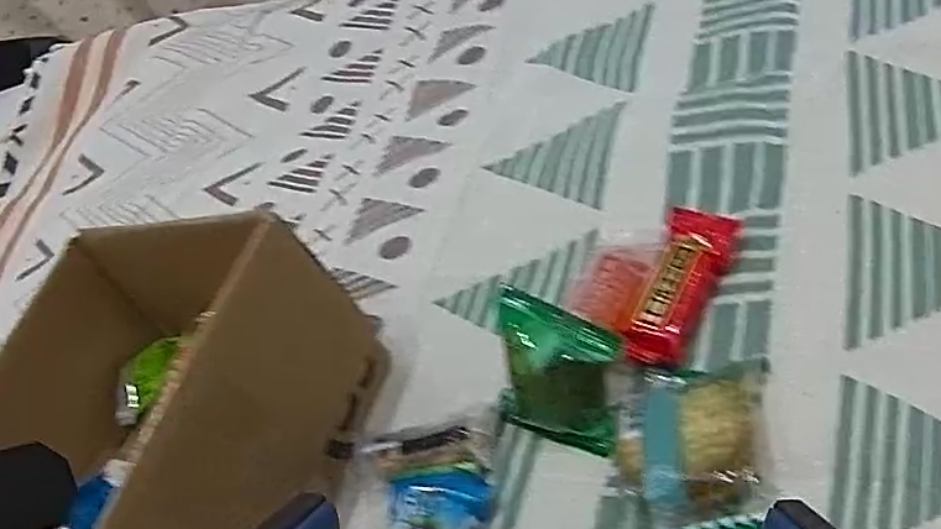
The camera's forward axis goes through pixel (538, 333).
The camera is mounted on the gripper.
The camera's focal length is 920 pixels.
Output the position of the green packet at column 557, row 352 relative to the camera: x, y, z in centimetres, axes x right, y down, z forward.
0.4, 2.3, 33.2
